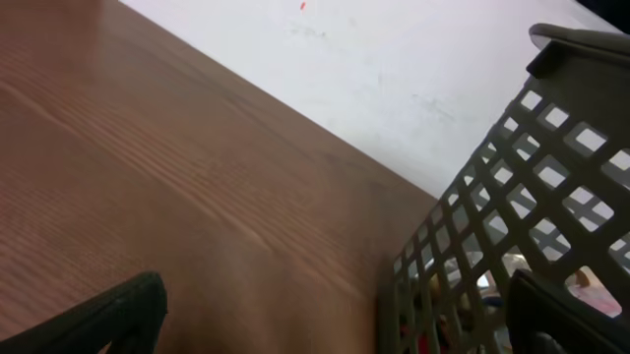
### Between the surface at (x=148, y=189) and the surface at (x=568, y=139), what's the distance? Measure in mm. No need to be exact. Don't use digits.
three hundred twenty-eight millimetres

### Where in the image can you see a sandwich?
can't see any sandwich

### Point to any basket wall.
(x=492, y=206)

